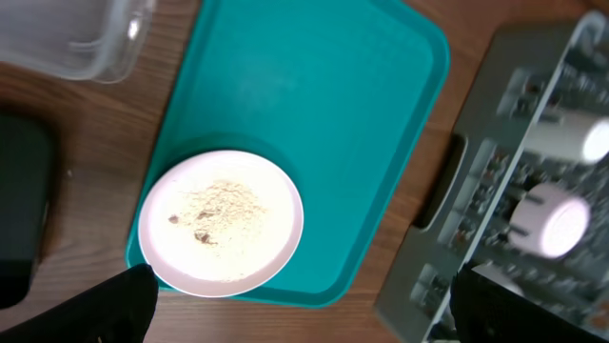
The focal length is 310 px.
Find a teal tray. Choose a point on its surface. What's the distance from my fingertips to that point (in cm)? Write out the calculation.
Where the fingertips would meet: at (302, 281), depth ≈ 9.5 cm
Teal tray: at (311, 77), depth ≈ 36.4 cm
Ahead = object depth - fingertip depth = 36.4 - 9.5 = 26.9 cm
Right of the fingertips ≈ 0.8 cm
Down from the fingertips ≈ -14.5 cm
Total distance = √(ahead² + right² + down²) = √(26.9² + 0.8² + (-14.5)²) = 30.6 cm
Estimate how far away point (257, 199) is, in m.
0.377
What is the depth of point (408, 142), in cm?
42.4
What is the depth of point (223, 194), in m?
0.358
